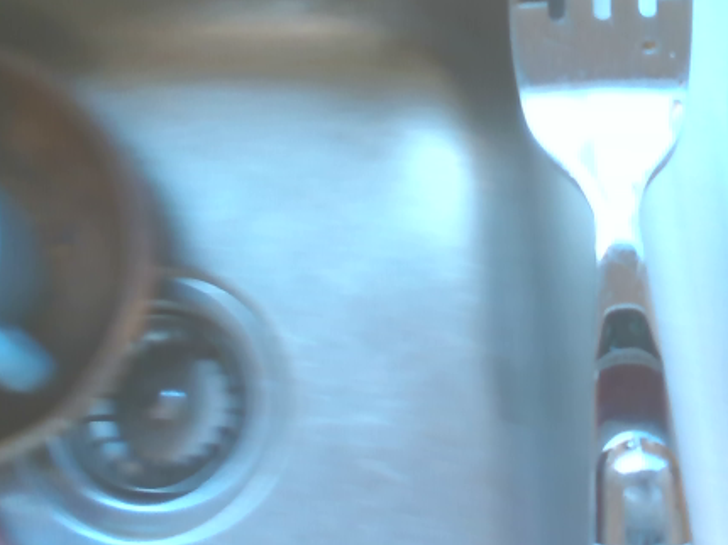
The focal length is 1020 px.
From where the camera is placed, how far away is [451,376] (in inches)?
10.65

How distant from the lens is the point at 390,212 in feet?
0.91

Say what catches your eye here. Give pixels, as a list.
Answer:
- fork [605, 149]
- drain [166, 410]

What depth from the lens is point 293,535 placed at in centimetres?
26.9

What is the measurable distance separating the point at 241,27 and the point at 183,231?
5.8 centimetres

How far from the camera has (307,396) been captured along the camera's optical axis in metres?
0.27

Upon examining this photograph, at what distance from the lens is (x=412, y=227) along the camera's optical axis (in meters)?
0.28

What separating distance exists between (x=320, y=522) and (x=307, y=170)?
9.2 cm

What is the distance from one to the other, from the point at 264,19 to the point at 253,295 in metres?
0.08

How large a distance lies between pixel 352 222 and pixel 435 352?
0.136 ft

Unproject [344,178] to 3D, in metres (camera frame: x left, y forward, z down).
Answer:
(0.005, 0.277, -0.025)

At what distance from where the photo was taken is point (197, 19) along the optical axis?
0.28m

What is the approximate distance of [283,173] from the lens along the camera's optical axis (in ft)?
0.91

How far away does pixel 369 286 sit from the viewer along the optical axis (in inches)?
10.80

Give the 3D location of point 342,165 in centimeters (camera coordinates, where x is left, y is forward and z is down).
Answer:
(0.6, 27.8, -2.9)
